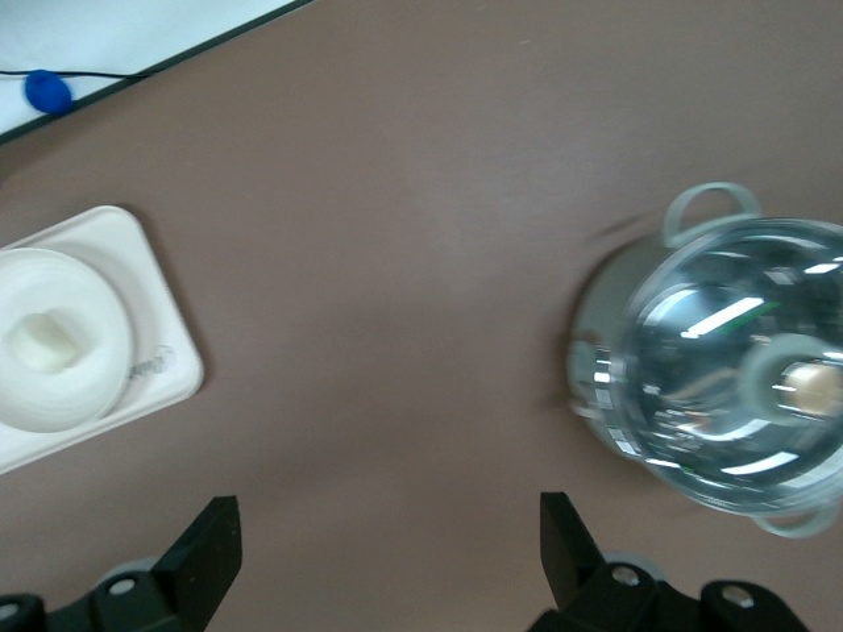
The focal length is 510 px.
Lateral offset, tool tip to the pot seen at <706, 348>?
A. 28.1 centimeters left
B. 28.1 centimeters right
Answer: B
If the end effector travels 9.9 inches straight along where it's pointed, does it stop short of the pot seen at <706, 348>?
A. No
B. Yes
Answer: B
